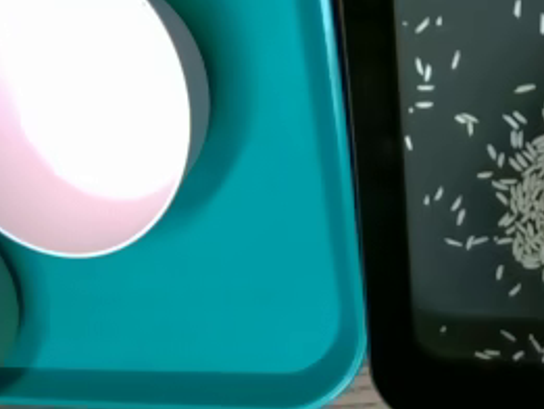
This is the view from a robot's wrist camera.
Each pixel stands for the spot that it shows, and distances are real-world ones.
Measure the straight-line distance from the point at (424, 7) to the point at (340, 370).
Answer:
About 0.152 m
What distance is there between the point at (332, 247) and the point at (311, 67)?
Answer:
About 0.075 m
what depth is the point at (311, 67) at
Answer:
About 0.272 m
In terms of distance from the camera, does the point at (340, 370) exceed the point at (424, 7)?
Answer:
Yes
